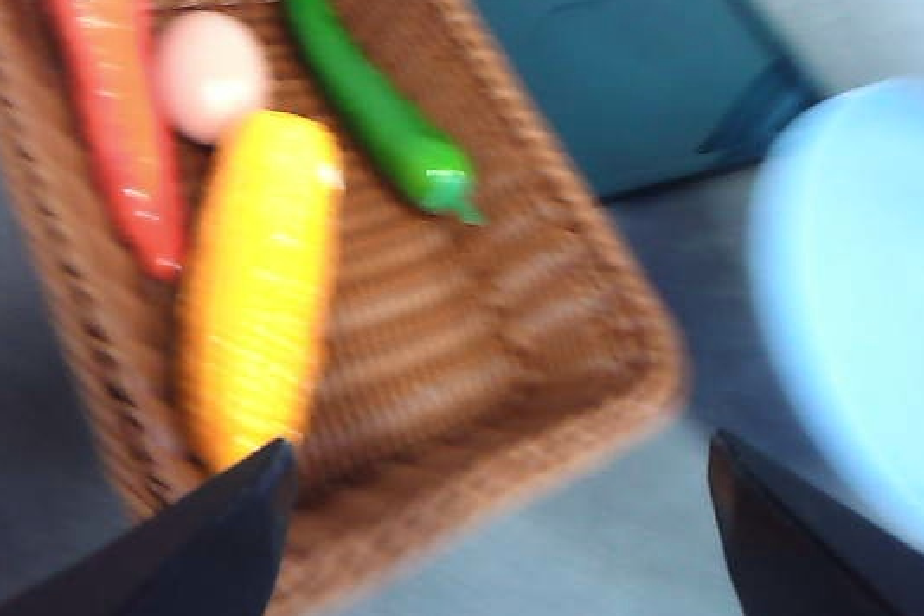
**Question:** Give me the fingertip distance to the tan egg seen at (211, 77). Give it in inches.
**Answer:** That's about 9.4 in.

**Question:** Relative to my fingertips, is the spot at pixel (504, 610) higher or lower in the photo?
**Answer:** In the photo, the spot at pixel (504, 610) appears lower than the fingertips.

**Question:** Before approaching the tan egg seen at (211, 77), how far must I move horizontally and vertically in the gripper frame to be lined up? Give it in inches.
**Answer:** The in-plane displacement from the gripper axis to the tan egg seen at (211, 77) amounts to 4.5 in to the left and 1.3 in up.

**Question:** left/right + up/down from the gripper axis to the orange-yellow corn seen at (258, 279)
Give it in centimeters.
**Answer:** The alignment correction needed for the orange-yellow corn seen at (258, 279) in gripper coordinates is 8.4 cm to the left and 2.6 cm down.

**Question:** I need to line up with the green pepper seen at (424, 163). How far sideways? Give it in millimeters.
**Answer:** That's 34 mm to the left.

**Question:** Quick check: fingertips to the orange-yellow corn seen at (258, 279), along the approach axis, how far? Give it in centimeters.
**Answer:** The orange-yellow corn seen at (258, 279): 14.2 cm.

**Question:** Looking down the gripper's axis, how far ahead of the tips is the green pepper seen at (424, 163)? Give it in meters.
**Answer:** 0.216 m forward.

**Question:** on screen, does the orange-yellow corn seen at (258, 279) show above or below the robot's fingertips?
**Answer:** The orange-yellow corn seen at (258, 279) appears above the robot's fingertips in the picture.

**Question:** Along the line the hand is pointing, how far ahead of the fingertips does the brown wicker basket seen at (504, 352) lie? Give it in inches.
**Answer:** Approximately 7.9 in.

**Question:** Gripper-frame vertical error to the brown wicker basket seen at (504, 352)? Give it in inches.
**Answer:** The up/down move of the end effector in its own frame that lines it up with the brown wicker basket seen at (504, 352) is 3.2 in down.

